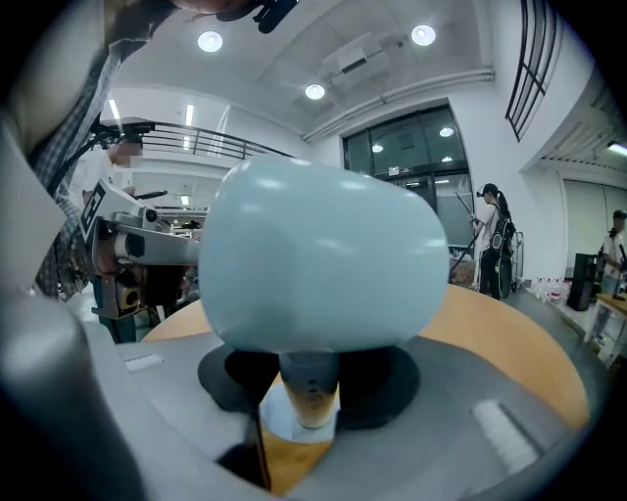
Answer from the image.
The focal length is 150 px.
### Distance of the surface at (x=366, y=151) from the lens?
Around 2.50 meters.

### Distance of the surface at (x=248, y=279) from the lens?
Around 0.09 meters.

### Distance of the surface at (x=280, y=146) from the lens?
Around 2.56 meters.

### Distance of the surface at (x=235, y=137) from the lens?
Around 1.87 meters.

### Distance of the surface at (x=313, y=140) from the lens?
Around 2.95 meters.

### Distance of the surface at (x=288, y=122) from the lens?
Around 2.55 meters.

